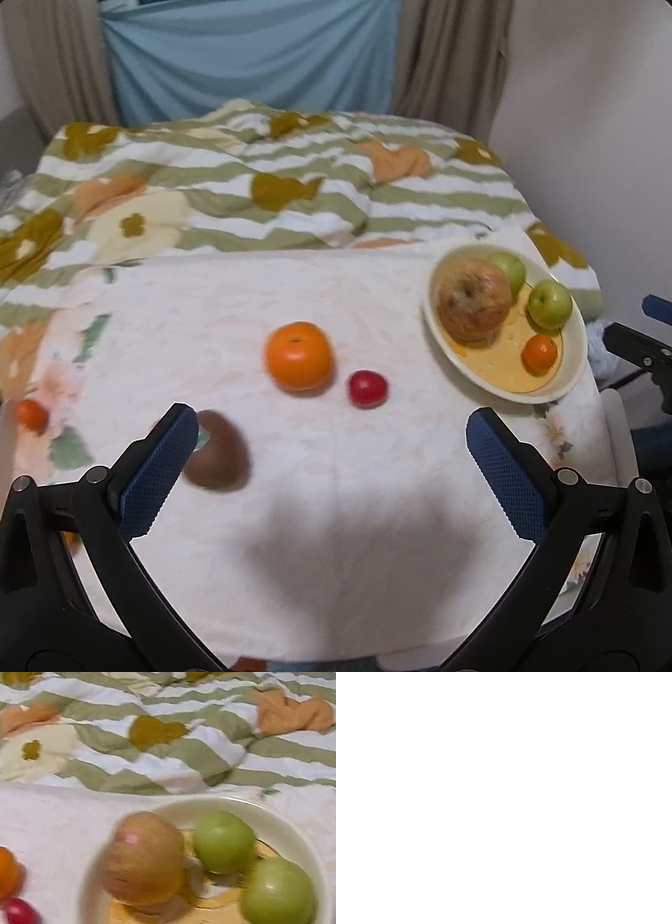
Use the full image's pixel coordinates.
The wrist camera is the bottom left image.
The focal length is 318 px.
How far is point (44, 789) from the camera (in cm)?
39.4
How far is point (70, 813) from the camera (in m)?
0.35
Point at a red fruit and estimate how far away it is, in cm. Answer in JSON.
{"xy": [20, 915], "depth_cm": 24.4}
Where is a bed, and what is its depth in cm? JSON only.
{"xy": [203, 738], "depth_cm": 63.8}
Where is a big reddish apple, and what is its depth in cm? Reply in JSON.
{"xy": [143, 864], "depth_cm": 21.1}
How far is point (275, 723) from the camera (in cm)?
73.0
